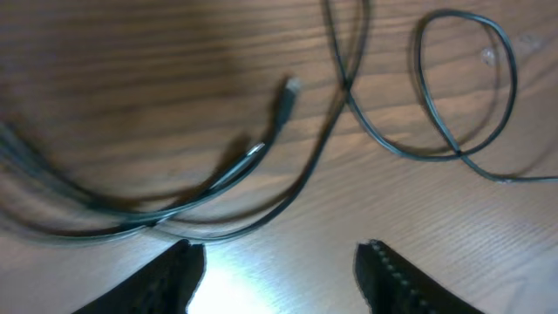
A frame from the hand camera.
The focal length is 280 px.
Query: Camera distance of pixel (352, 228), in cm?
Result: approximately 20.3 cm
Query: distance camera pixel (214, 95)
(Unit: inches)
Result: approximately 6.5 in
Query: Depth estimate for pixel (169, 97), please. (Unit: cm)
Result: approximately 15.7 cm
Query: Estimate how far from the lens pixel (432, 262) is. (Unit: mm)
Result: approximately 234 mm
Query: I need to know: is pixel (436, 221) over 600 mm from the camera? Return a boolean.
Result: false
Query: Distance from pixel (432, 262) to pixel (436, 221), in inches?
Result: approximately 1.4 in
